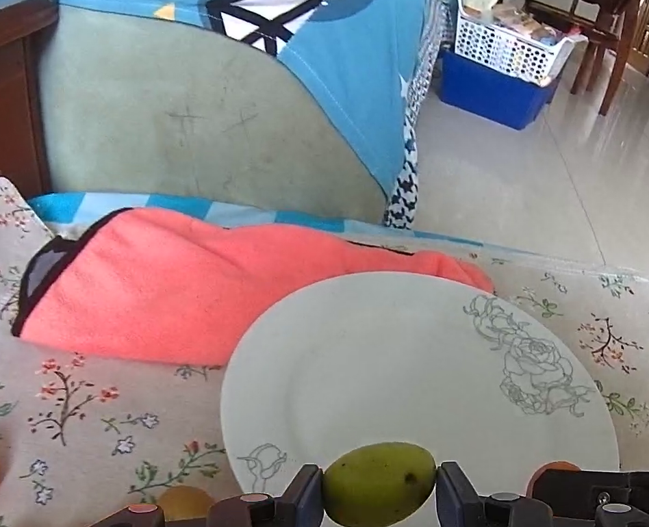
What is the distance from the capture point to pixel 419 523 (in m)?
0.197

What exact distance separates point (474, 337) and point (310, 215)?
18.7cm

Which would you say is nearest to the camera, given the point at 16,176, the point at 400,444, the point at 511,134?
the point at 400,444

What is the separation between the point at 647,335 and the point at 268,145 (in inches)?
13.03

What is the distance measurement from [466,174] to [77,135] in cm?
107.0

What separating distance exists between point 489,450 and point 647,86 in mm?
4275

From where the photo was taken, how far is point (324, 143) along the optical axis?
39.2cm

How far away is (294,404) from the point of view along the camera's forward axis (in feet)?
0.799

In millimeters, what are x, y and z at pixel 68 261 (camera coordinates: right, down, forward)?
(-149, -7, 273)

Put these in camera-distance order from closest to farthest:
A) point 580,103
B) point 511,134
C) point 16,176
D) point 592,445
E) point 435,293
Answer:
point 592,445 → point 435,293 → point 16,176 → point 511,134 → point 580,103

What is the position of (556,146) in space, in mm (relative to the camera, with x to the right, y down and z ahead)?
(790, -434, 1628)

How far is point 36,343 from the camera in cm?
27.2

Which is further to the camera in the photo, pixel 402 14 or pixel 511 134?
pixel 511 134

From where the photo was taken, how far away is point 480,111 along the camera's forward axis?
5.626ft

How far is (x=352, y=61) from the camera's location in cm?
35.1

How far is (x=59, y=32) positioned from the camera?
0.368m

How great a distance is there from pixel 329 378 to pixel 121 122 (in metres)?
0.295

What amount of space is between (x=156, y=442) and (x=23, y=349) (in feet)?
0.380

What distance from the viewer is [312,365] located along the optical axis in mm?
266

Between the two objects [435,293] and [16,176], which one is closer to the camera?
[435,293]

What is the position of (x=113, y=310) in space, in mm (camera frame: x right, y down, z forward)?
(-117, 22, 265)

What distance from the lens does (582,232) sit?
1144mm

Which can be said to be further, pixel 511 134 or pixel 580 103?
pixel 580 103
